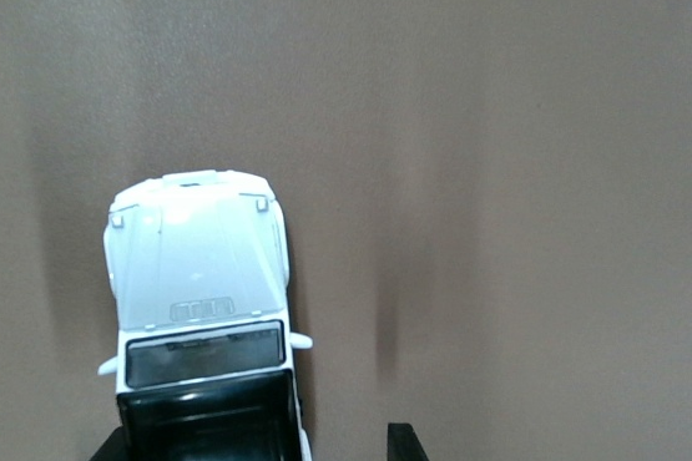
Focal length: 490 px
**Which direction along each gripper axis, and how far, to get the fingertips on the white jeep toy at 196,284? Answer in a sentence.**
I can touch the white jeep toy at 196,284 with my fingertips by moving 16 mm to the left, 58 mm up and 32 mm back.

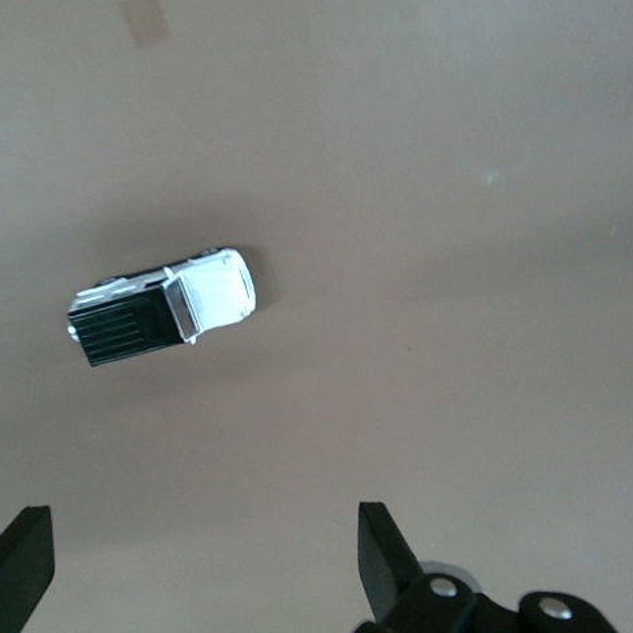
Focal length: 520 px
**Which direction along each gripper axis, and how far, to get the fingertips on the whole white jeep toy at 164,312? Answer in a sentence.**
I can touch the whole white jeep toy at 164,312 with my fingertips by moving 41 mm to the left, 51 mm up and 183 mm forward.

